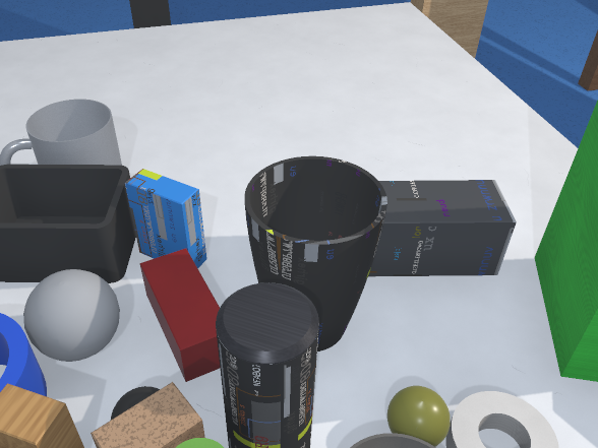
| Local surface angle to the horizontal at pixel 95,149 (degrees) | 90 |
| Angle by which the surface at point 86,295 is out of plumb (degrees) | 56 |
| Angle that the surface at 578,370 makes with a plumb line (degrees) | 0 |
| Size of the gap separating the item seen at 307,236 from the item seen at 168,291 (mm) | 31 |
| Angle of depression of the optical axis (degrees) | 41 |
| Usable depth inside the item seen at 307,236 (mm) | 122 |
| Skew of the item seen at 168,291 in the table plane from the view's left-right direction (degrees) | 62 |
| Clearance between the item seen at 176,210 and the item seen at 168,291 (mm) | 5 |
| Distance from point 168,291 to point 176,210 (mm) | 65 |
